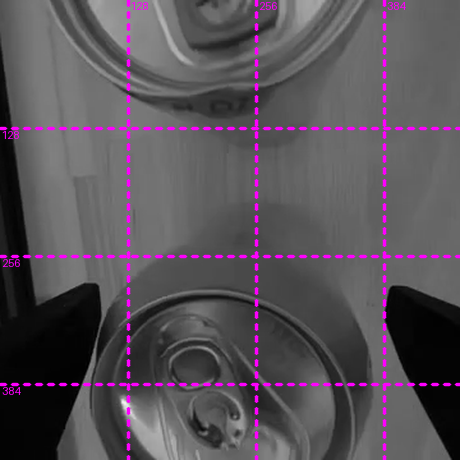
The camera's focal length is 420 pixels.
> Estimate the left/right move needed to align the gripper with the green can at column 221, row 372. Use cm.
Something like 0.8 centimeters left.
